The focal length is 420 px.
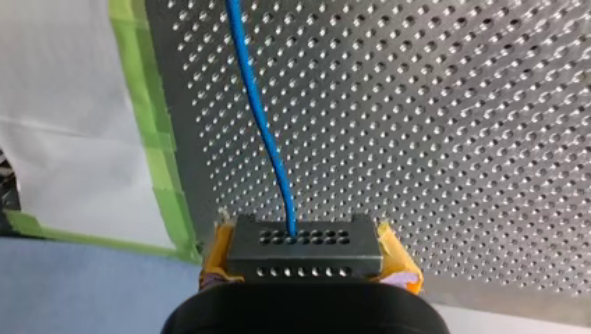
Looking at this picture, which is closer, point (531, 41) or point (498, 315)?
point (531, 41)

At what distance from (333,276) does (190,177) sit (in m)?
0.435

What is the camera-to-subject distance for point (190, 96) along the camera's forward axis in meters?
0.443

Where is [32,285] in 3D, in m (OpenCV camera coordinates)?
(-0.467, 0.190, 0.743)

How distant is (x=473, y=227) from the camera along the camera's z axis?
47.1cm

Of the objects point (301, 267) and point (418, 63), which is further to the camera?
point (418, 63)

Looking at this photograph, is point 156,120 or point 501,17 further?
point 156,120

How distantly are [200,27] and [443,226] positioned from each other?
0.334m

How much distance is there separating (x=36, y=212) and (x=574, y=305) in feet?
2.538

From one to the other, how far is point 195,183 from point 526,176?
0.369 metres

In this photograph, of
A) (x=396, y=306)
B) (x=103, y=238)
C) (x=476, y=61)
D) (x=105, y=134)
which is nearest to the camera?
(x=396, y=306)

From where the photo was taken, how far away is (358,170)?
1.494ft

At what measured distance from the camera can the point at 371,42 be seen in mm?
362

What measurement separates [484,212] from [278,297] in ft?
1.408

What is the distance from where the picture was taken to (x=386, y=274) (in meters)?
0.112

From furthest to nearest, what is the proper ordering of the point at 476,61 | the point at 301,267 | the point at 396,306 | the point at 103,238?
1. the point at 103,238
2. the point at 476,61
3. the point at 301,267
4. the point at 396,306

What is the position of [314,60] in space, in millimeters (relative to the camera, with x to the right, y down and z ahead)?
(16, -110, 388)

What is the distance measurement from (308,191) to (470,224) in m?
0.184

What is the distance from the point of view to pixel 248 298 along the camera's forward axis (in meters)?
0.081

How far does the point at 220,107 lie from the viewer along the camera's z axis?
0.442 metres

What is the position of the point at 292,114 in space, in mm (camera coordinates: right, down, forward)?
(-5, -65, 428)

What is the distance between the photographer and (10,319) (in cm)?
77.6

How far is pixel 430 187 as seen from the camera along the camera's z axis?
0.448 metres
